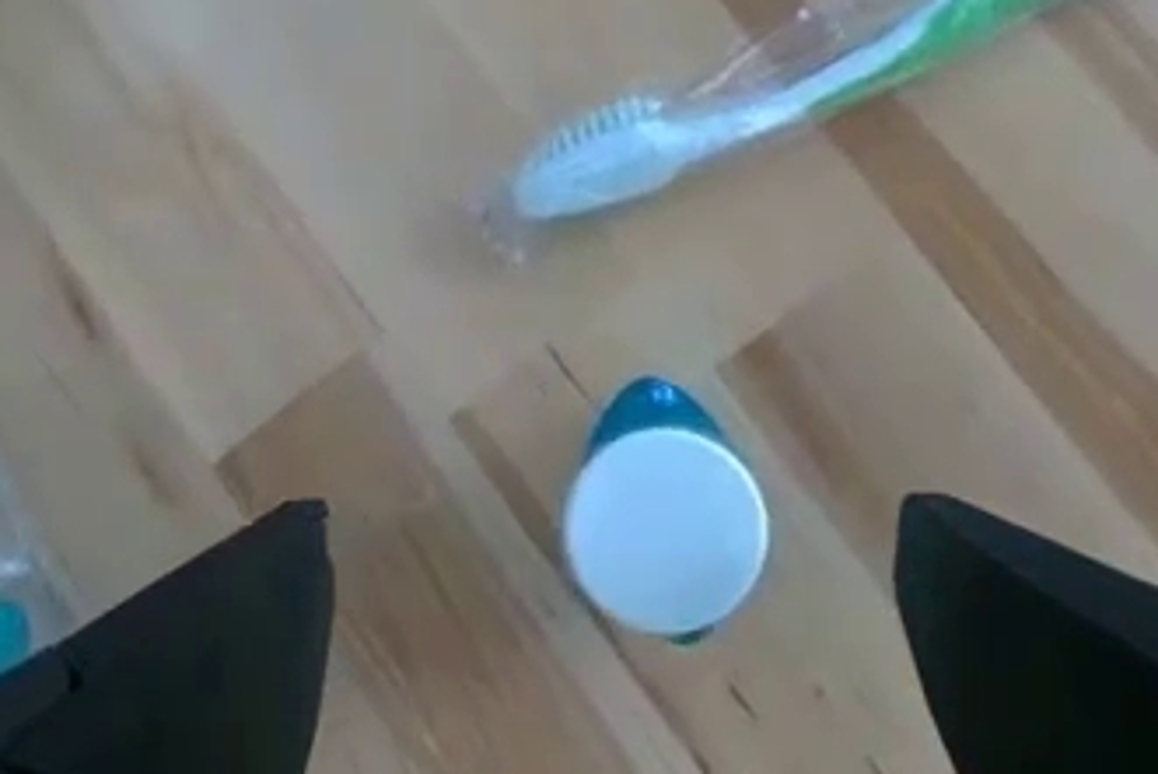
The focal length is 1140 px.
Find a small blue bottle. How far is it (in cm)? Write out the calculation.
Pixel: (662, 530)
Opposite edges: (589, 446), (742, 600)
Size in pixels = sqrt((742 - 589)**2 + (600 - 446)**2) = 217 px
True size ~ 2.4 cm
Distance from the camera = focal length * true size / size in pixels = 1140 * 2.4 / 217 = 12.6 cm
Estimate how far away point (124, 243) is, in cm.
23.1
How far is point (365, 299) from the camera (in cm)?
22.4
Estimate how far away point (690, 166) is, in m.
0.217
